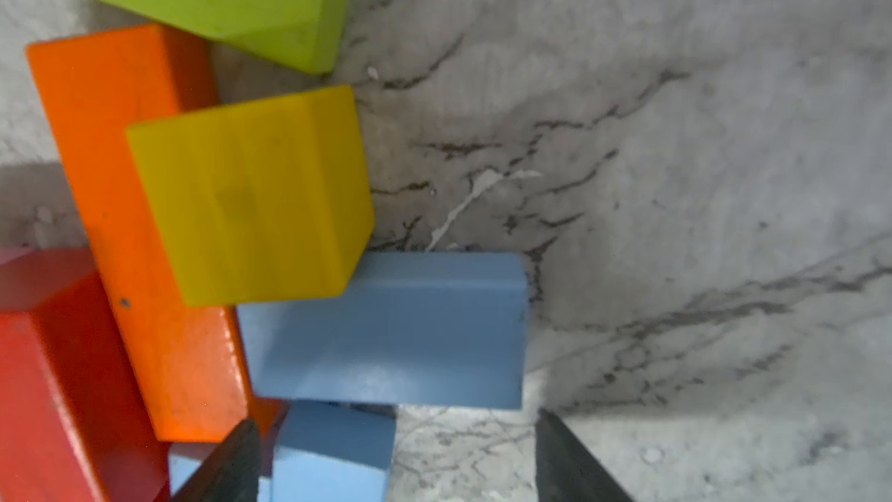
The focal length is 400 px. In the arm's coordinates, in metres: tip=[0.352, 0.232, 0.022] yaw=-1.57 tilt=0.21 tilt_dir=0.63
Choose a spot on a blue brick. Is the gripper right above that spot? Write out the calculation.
Blue brick: pixel (332, 485)
Where the gripper would land: (407, 408)
Offset right in the image ≈ -0.017 m
Offset up in the image ≈ -0.011 m
Image right, in the arm's axes = (cos(yaw), sin(yaw)) = (cos(-1.57), sin(-1.57)) = (0.001, -1.000)
Image up, in the arm's axes = (-sin(yaw), cos(yaw)) = (1.000, 0.001)
Move = offset right × image right + offset up × image up = -0.017 × (0.001, -1.000) + (-0.011) × (1.000, 0.001) = (-0.011, 0.017) m
Goal = tip + move = (0.352, 0.232) + (-0.011, 0.017) = (0.341, 0.249) m
Length of the move = √((-0.011)² + 0.017²) = 0.02025 m
Lined up (within 0.02 m)? 0.02025 ≥ 0.02, so no
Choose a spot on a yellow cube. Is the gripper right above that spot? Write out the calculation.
Yellow cube: pixel (252, 198)
Where the gripper would land: (407, 408)
Offset right in the image ≈ -0.020 m
Offset up in the image ≈ 0.061 m
Image right, in the arm's axes = (cos(yaw), sin(yaw)) = (cos(-1.57), sin(-1.57)) = (0.001, -1.000)
Image up, in the arm's axes = (-sin(yaw), cos(yaw)) = (1.000, 0.001)
Move = offset right × image right + offset up × image up = -0.020 × (0.001, -1.000) + 0.061 × (1.000, 0.001) = (0.061, 0.020) m
Goal = tip + move = (0.352, 0.232) + (0.061, 0.020) = (0.413, 0.252) m
Length of the move = √(0.061² + 0.020²) = 0.064 m
Lined up (within 0.02 m)? 0.064 ≥ 0.02, so no
